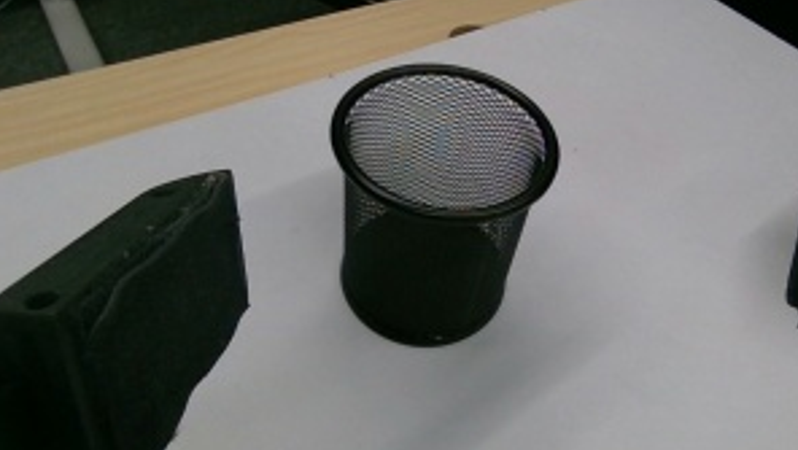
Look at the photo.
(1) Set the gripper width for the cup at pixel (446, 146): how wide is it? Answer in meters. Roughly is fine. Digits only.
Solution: 0.07
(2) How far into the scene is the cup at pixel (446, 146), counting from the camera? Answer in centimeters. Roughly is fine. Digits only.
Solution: 29
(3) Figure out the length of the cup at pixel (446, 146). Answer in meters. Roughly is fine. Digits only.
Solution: 0.13
